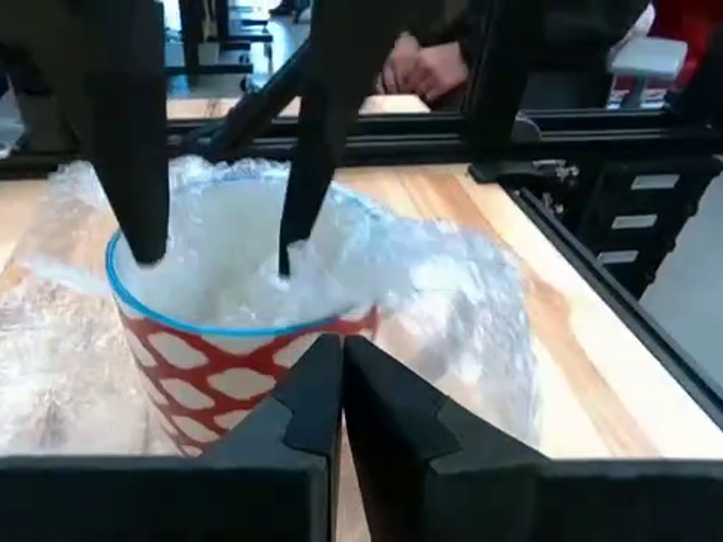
Relative to the fingertips, the closer of the bubble wrap @ column 32, row 390 and the red-patterned mug @ column 213, row 368 is the red-patterned mug.
